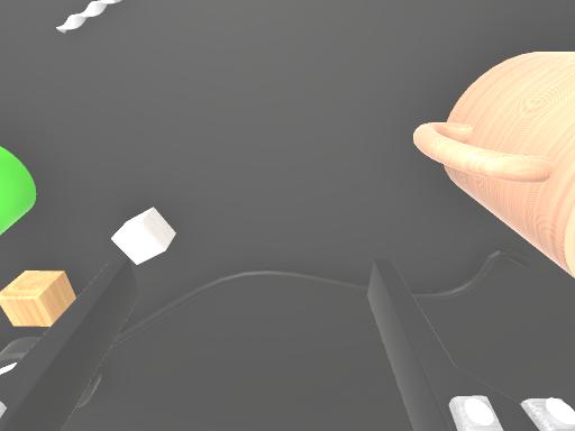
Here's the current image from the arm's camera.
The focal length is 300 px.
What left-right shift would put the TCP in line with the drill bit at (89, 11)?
left: 3.4 inches

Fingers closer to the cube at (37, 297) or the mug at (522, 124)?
the mug

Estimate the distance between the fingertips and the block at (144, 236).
4.7 inches

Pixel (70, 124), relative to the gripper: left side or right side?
left

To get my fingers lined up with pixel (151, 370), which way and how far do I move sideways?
left: 4.9 inches

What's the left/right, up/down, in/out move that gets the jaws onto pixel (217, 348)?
left: 2.1 inches, down: 7.0 inches and forward: 4.2 inches

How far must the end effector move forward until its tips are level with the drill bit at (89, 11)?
4.0 inches

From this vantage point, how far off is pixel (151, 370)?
11.7 inches

